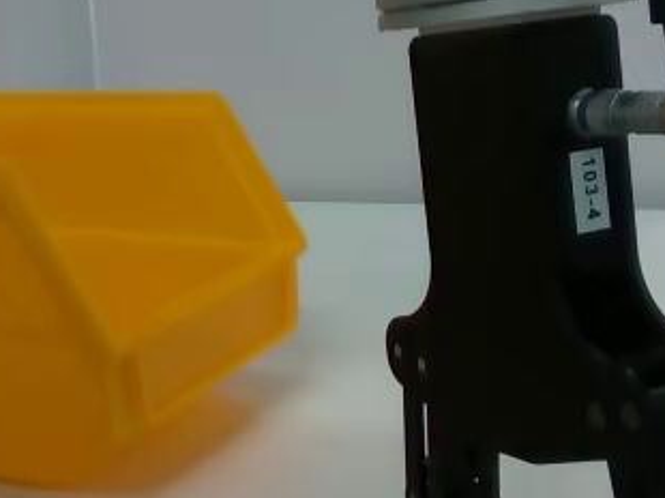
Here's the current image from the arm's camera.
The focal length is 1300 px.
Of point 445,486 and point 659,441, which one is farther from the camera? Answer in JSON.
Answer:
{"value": "point 445,486"}
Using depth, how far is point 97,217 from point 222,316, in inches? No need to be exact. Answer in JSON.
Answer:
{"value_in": 4}
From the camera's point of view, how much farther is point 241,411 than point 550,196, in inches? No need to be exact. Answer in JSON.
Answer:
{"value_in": 10}
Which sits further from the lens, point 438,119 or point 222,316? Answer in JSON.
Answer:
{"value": "point 222,316"}
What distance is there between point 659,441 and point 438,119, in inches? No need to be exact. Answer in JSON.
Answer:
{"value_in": 3}
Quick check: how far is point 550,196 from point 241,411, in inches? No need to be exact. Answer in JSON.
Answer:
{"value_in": 11}
